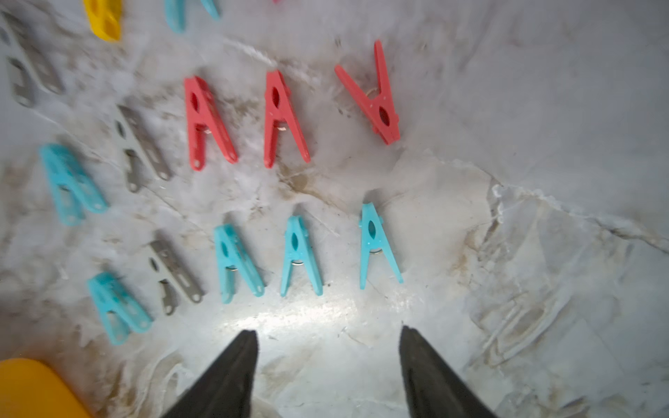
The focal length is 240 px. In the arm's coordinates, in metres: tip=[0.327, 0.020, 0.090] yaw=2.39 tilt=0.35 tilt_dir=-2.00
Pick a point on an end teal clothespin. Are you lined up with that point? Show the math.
End teal clothespin: at (375, 246)
Going straight down, the gripper lands at: (343, 267)
Offset right in the image ≈ 0.021 m
Offset up in the image ≈ 0.020 m
Image right, in the arm's axes = (cos(yaw), sin(yaw)) = (cos(2.39), sin(2.39)) = (-0.731, 0.683)
Image up, in the arm's axes = (-sin(yaw), cos(yaw)) = (-0.683, -0.731)
Move = offset right × image right + offset up × image up = 0.021 × (-0.731, 0.683) + 0.020 × (-0.683, -0.731) = (-0.029, 0.000) m
Target = tip + move = (0.327, 0.020) + (-0.029, 0.000) = (0.298, 0.020) m
Length of the move = √((-0.029)² + 0.000²) = 0.029 m
Lined up (within 0.02 m)? 0.029 ≥ 0.02, so no
